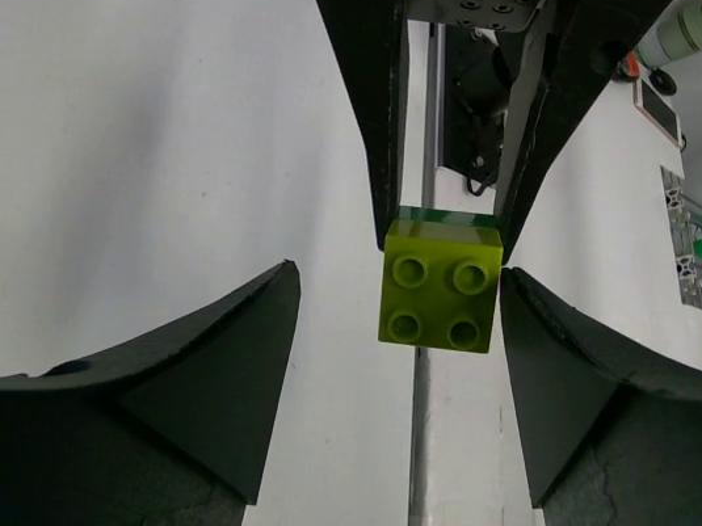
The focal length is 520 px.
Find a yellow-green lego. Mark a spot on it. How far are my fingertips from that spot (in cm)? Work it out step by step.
Where the fingertips would meet: pixel (397, 275), depth ~ 14.9 cm
Yellow-green lego: pixel (441, 270), depth ~ 13.4 cm
Ahead = object depth - fingertip depth = 13.4 - 14.9 = -1.5 cm
Right of the fingertips ~ 1.2 cm
Down from the fingertips ~ -0.3 cm
Straight-line distance = sqrt(ahead**2 + right**2 + down**2) = sqrt((-1.5)**2 + 1.2**2 + (-0.3)**2) = 1.9 cm
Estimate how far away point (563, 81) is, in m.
0.120
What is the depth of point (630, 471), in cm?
6.3
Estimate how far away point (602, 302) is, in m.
0.650
